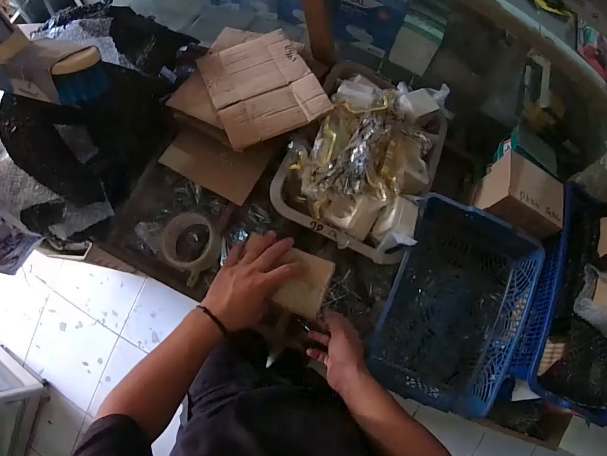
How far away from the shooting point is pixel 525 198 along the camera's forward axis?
440 millimetres

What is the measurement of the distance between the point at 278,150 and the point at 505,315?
0.493 meters

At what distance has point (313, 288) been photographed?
18.85 inches

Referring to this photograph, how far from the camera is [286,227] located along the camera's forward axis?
618 mm

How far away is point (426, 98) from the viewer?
55.4 centimetres

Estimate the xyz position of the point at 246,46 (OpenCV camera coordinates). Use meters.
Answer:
(-0.089, -0.319, 0.544)

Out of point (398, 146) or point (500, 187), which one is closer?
point (500, 187)

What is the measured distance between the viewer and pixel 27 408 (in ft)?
3.156

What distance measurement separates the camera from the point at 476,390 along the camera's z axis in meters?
0.488

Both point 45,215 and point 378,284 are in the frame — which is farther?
point 378,284

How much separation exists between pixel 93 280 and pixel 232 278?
119.1 cm

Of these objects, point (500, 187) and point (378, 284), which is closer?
point (500, 187)

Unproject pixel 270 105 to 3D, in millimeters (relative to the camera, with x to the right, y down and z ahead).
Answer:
(-46, -187, 504)

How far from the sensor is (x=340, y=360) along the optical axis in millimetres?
427

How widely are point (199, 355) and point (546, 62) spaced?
806mm

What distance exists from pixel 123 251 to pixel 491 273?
2.168 ft

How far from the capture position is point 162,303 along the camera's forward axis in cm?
126.7

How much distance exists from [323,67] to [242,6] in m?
0.199

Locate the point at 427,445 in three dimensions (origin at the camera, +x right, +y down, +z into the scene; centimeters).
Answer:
(16.8, 26.9, 35.8)

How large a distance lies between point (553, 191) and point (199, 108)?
59.2cm

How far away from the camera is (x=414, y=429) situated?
1.232ft
